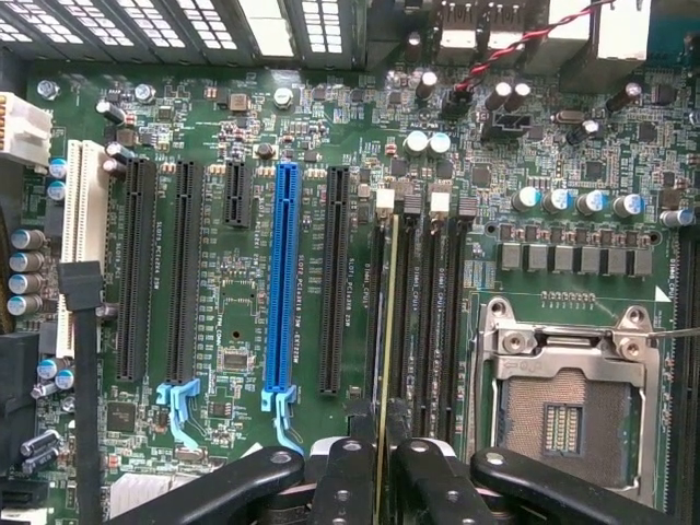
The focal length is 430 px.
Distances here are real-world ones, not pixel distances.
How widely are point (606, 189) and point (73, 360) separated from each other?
9.14 inches

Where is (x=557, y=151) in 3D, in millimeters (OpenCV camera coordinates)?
(86, -48, 176)

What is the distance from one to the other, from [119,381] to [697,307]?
240mm

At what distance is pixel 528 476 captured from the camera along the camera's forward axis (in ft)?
0.300

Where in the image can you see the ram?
(380, 328)

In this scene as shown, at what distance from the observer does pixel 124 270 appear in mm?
174

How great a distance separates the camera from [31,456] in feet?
0.565

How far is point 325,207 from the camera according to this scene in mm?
173

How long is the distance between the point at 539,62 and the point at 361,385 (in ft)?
0.480

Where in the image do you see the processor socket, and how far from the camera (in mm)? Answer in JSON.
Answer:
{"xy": [563, 410], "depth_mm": 172}

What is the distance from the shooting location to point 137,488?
0.173 m

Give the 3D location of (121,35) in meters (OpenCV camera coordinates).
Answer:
(-0.085, -0.087, 0.160)

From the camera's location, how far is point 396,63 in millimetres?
178

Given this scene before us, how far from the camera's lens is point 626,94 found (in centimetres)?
16.4

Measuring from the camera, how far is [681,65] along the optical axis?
175 millimetres

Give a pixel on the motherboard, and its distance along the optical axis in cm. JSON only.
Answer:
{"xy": [235, 317], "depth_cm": 17.9}

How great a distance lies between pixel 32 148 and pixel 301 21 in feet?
0.393
